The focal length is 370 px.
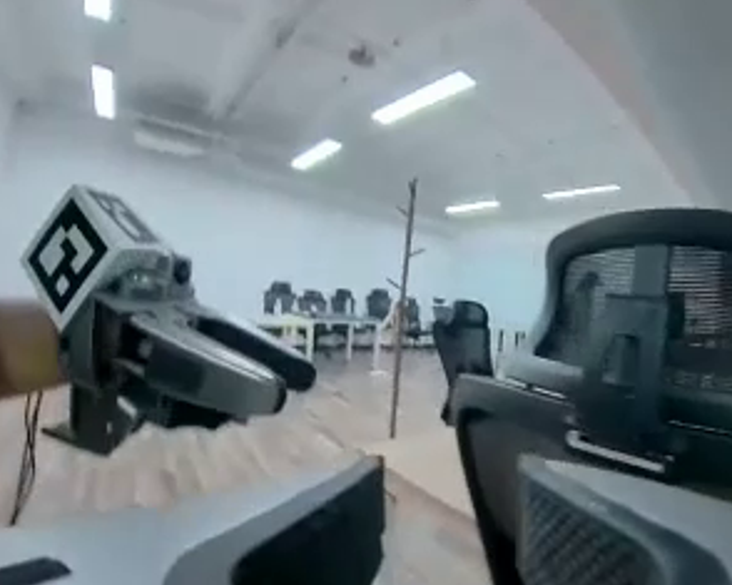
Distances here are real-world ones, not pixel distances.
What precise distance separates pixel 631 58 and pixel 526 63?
251.0 cm

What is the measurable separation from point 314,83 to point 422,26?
1.601 m

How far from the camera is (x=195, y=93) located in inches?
171.47

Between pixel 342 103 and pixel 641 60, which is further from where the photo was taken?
pixel 342 103

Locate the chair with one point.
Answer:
(680,357)

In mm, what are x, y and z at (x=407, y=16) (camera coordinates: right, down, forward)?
(259, -2436, 2836)

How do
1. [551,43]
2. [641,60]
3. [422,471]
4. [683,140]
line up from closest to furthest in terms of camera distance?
[422,471] < [641,60] < [683,140] < [551,43]

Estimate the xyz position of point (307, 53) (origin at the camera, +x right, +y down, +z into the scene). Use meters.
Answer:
(-0.700, -2.451, 3.548)

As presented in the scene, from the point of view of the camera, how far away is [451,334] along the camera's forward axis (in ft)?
7.010

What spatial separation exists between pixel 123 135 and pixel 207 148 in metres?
1.263

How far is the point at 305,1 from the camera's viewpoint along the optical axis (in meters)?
2.600

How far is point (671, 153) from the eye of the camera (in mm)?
1740

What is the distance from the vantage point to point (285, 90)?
4.297 m

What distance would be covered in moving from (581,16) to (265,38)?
3.192 m

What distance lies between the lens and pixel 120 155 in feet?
15.763

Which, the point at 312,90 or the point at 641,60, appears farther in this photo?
the point at 312,90

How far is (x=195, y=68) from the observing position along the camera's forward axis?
380.6cm

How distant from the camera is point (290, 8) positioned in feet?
9.163
